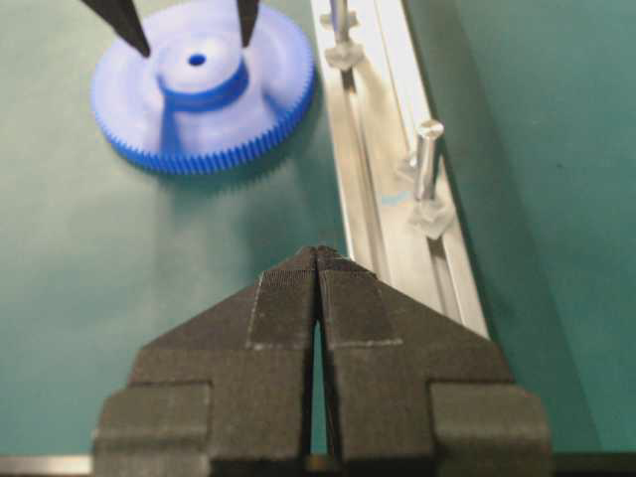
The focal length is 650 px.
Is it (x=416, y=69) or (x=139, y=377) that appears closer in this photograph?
(x=139, y=377)

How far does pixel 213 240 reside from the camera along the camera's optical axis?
0.37 metres

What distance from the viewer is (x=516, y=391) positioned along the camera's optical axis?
3.20 inches

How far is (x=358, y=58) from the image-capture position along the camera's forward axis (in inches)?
15.39

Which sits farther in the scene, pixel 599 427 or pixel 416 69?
pixel 416 69

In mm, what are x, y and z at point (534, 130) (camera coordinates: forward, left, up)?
(385, -131, 70)

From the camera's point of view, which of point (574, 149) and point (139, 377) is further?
point (574, 149)

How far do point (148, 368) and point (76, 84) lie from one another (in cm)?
40.2

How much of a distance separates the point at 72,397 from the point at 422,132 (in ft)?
0.71

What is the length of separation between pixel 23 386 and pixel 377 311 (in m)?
0.28

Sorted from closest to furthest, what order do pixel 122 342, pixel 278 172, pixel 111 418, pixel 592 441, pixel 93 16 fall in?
pixel 111 418 < pixel 592 441 < pixel 122 342 < pixel 278 172 < pixel 93 16

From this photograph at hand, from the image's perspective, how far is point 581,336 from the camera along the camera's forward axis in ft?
1.04

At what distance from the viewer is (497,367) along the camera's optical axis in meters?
0.09

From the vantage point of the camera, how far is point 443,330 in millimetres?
101

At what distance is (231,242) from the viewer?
14.36 inches

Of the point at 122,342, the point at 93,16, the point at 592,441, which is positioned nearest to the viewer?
the point at 592,441

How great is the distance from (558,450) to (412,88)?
0.698 ft

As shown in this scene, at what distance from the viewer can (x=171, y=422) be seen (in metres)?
0.08

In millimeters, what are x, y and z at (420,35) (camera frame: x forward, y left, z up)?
(434, -72, 143)

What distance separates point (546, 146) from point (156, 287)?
0.24 meters

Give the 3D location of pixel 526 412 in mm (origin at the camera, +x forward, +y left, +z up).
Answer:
(79, -26, -20)

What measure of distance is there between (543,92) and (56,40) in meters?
0.34

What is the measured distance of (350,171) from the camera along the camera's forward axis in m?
0.36
